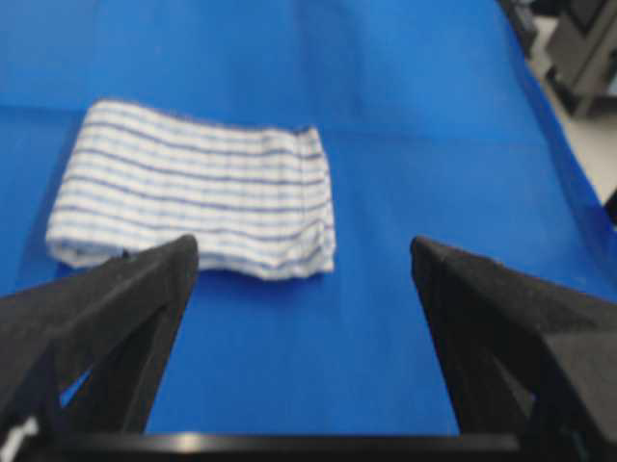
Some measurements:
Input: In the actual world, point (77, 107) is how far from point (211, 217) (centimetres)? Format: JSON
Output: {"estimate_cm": 15.0}
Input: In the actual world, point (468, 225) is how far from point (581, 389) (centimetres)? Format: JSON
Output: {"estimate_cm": 37.4}
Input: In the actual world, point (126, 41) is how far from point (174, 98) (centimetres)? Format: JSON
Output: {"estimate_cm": 8.5}
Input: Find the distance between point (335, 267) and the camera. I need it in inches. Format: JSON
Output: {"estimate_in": 16.0}
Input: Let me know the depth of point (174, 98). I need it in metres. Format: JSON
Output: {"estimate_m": 0.492}
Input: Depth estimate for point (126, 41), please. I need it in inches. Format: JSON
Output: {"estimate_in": 20.9}
